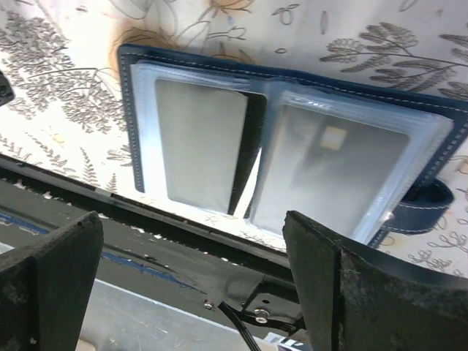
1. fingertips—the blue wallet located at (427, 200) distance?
Something like 11.3 cm.
